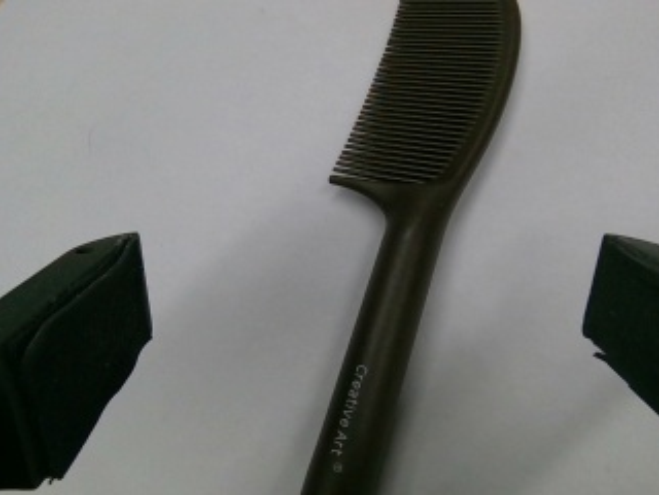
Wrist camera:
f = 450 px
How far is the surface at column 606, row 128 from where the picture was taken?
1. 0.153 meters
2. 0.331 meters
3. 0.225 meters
1

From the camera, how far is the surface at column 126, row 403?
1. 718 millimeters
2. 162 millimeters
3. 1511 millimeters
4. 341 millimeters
2

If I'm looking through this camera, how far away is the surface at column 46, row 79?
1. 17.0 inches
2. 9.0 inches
2

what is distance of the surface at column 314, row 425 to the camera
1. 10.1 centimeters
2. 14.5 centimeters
2

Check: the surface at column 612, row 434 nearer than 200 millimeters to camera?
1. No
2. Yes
2

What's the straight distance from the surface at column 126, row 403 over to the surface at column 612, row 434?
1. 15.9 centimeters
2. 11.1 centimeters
1

